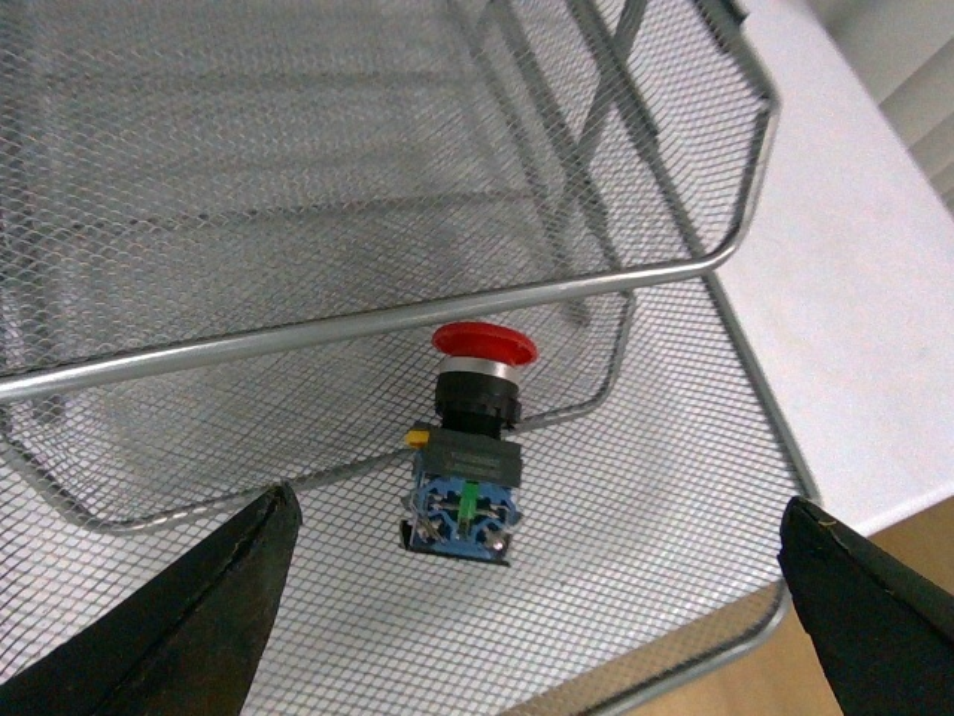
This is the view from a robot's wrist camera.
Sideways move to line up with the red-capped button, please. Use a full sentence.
For the fingers to line up with the red-capped button, the hand should shift 11 mm left.
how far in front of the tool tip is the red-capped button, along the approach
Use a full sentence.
The red-capped button lies ahead of the gripper tips, along the gripper axis, by 93 mm.
